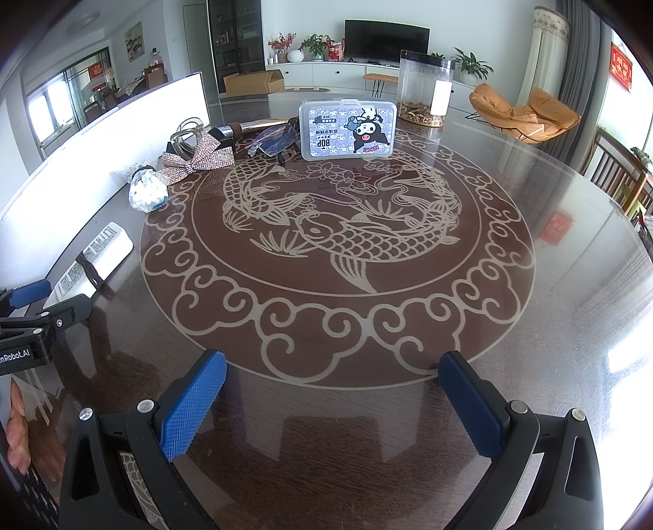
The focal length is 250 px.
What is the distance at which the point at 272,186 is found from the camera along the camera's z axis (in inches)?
7.80

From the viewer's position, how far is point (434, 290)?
0.448 feet

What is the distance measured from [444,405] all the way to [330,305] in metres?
0.078

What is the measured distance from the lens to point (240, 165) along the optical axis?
0.738ft

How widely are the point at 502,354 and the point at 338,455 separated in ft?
0.331

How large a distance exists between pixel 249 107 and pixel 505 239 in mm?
473

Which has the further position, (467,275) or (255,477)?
(467,275)

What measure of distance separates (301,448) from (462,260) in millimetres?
144

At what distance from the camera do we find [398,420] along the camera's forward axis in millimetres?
97

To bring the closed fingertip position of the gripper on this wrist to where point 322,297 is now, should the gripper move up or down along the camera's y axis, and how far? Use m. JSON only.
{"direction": "up", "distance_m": 0.027}

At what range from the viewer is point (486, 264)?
0.149 meters

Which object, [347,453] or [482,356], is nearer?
[347,453]

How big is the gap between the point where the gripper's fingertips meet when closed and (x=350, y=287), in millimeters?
35

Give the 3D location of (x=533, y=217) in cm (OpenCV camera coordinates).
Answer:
(20.5, -6.2, 18.7)

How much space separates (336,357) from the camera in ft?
0.377

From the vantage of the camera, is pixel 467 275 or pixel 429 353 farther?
pixel 467 275

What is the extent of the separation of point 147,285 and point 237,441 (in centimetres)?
11.9

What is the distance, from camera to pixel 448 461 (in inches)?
3.24

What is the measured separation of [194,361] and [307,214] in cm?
12.1

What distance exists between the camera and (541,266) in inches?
5.87

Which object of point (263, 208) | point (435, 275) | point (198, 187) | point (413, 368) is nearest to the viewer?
point (413, 368)

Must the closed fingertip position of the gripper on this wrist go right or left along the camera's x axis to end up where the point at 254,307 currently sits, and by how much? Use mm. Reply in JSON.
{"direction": "left", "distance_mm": 42}

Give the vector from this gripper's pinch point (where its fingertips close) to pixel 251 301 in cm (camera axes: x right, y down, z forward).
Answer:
(-4.4, -2.5, 0.4)

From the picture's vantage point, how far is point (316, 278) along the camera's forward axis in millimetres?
142

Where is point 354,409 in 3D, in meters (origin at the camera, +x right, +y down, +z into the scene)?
(0.011, 0.057, 0.101)

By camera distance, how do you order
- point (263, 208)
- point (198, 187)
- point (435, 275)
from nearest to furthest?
point (435, 275), point (263, 208), point (198, 187)

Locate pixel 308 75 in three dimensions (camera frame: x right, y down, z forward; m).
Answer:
(-0.247, -2.304, 2.127)
